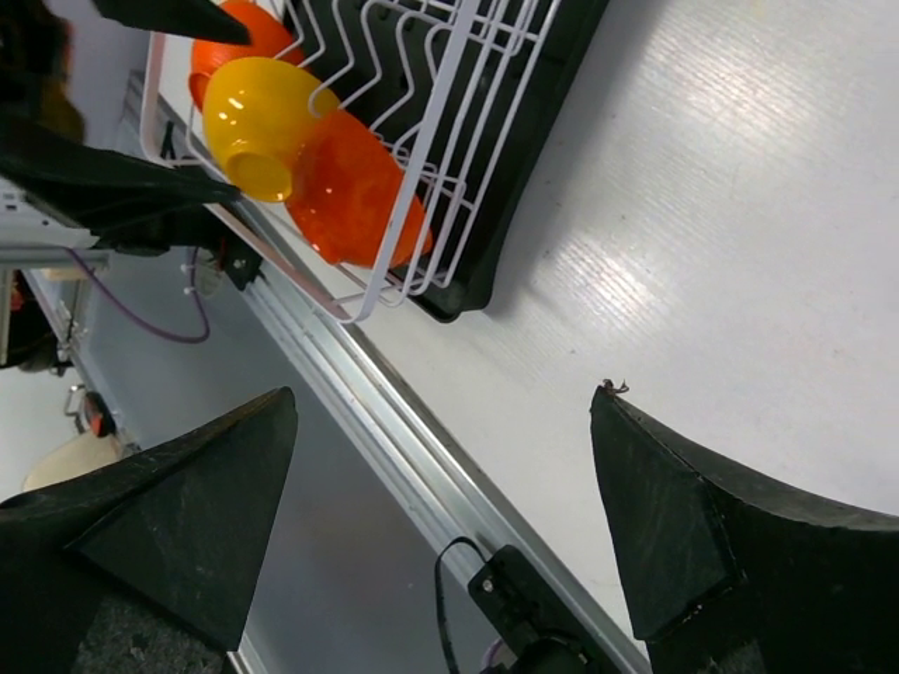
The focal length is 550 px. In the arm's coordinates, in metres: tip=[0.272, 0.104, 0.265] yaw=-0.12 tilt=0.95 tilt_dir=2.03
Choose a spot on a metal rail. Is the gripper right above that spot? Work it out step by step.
Metal rail: at (365, 409)
Where the gripper would land: (703, 323)
Gap right in the image ≈ -0.312 m
Gap up in the image ≈ -0.107 m
Image right, in the arm's axes = (cos(yaw), sin(yaw)) = (cos(-0.12), sin(-0.12)) = (0.993, -0.120)
Image up, in the arm's axes = (-sin(yaw), cos(yaw)) = (0.120, 0.993)
Move = gap right × image right + gap up × image up = -0.312 × (0.993, -0.120) + (-0.107) × (0.120, 0.993) = (-0.323, -0.069) m
Target = tip + move = (0.272, 0.104) + (-0.323, -0.069) = (-0.051, 0.035) m
Length of the move = √((-0.323)² + (-0.069)²) = 0.330 m
Lined up (within 0.02 m)? 0.330 ≥ 0.02, so no
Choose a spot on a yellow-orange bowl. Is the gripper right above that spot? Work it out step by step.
Yellow-orange bowl: at (260, 113)
Where the gripper would land: (703, 323)
Gap right in the image ≈ -0.249 m
Gap up in the image ≈ 0.137 m
Image right, in the arm's axes = (cos(yaw), sin(yaw)) = (cos(-0.12), sin(-0.12)) = (0.993, -0.120)
Image up, in the arm's axes = (-sin(yaw), cos(yaw)) = (0.120, 0.993)
Move = gap right × image right + gap up × image up = -0.249 × (0.993, -0.120) + 0.137 × (0.120, 0.993) = (-0.231, 0.166) m
Target = tip + move = (0.272, 0.104) + (-0.231, 0.166) = (0.041, 0.270) m
Length of the move = √((-0.231)² + 0.166²) = 0.284 m
Lined up (within 0.02 m)? 0.284 ≥ 0.02, so no
